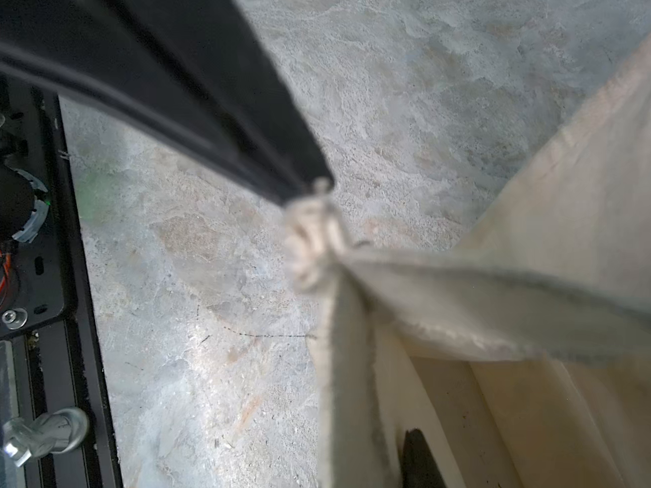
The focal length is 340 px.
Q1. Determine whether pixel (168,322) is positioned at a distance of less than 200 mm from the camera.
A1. no

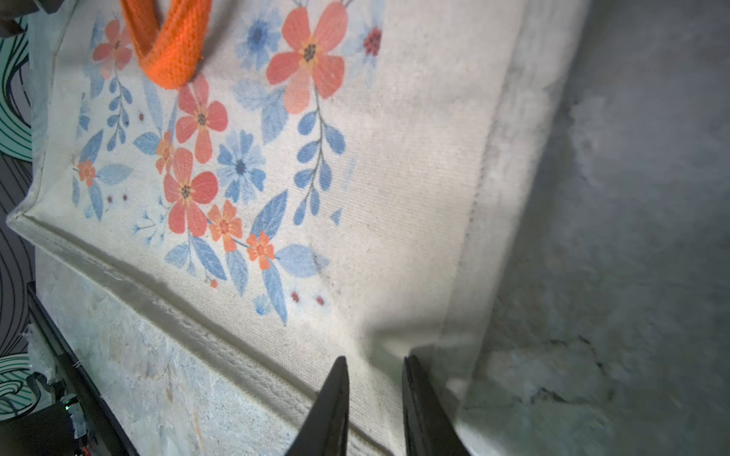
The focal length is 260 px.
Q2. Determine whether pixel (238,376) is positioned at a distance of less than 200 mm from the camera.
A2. yes

